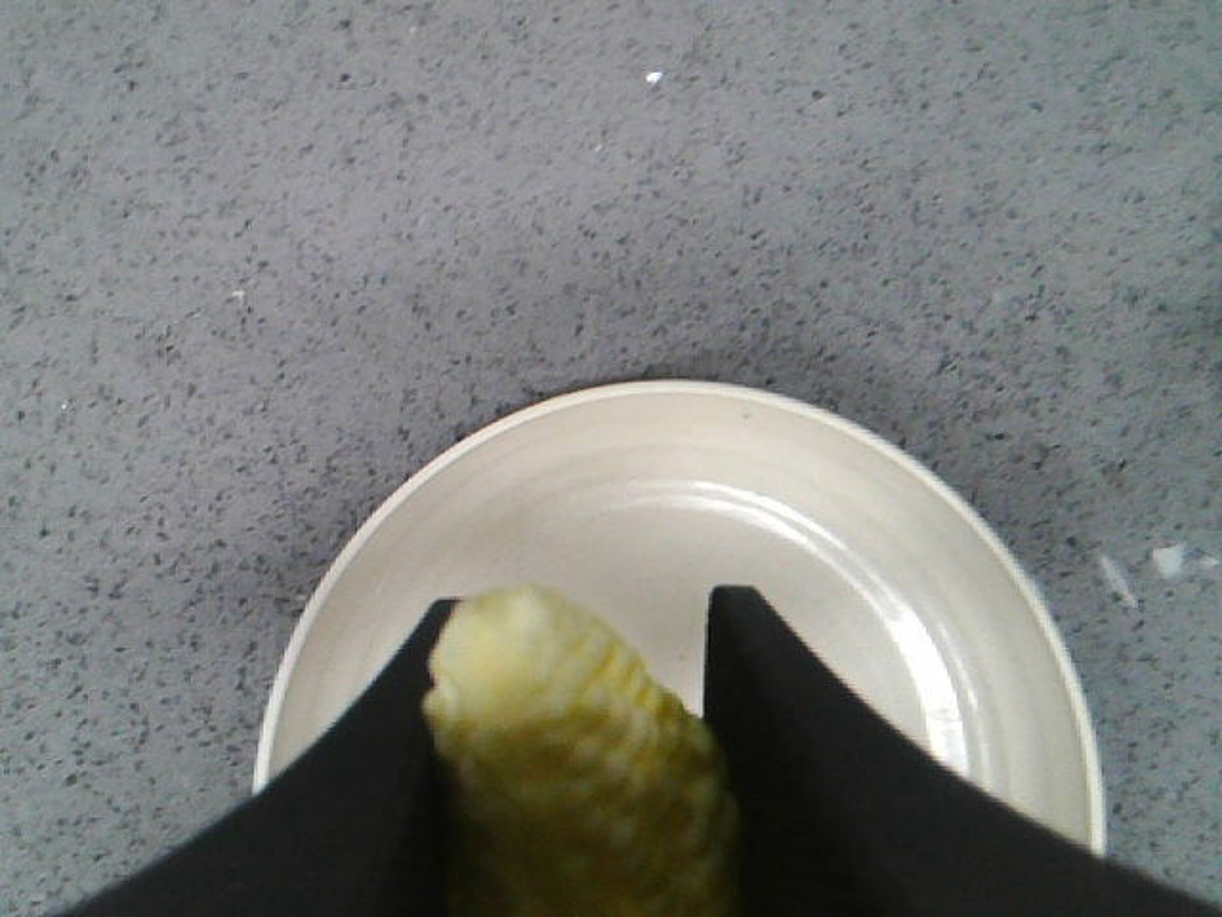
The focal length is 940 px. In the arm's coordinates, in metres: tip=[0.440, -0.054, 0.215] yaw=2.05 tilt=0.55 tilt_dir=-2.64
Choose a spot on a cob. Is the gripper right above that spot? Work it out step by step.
Cob: at (575, 747)
Where the gripper would land: (594, 650)
Offset right in the image ≈ -0.001 m
Offset up in the image ≈ -0.007 m
Image right, in the arm's axes = (cos(yaw), sin(yaw)) = (cos(2.05), sin(2.05)) = (-0.461, 0.887)
Image up, in the arm's axes = (-sin(yaw), cos(yaw)) = (-0.887, -0.461)
Move = offset right × image right + offset up × image up = -0.001 × (-0.461, 0.887) + (-0.007) × (-0.887, -0.461) = (0.007, 0.002) m
Target = tip + move = (0.440, -0.054) + (0.007, 0.002) = (0.447, -0.052) m
Length of the move = √(0.007² + 0.002²) = 0.007 m
Lined up (within 0.02 m)? 0.007 < 0.02, so yes
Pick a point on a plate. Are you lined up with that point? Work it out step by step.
Plate: at (821, 518)
Where the gripper would land: (594, 650)
Offset right in the image ≈ 0.060 m
Offset up in the image ≈ 0.025 m
Image right, in the arm's axes = (cos(yaw), sin(yaw)) = (cos(2.05), sin(2.05)) = (-0.461, 0.887)
Image up, in the arm's axes = (-sin(yaw), cos(yaw)) = (-0.887, -0.461)
Move = offset right × image right + offset up × image up = 0.060 × (-0.461, 0.887) + 0.025 × (-0.887, -0.461) = (-0.050, 0.042) m
Target = tip + move = (0.440, -0.054) + (-0.050, 0.042) = (0.390, -0.012) m
Length of the move = √((-0.050)² + 0.042²) = 0.065 m
Lined up (within 0.02 m)? 0.065 ≥ 0.02, so no
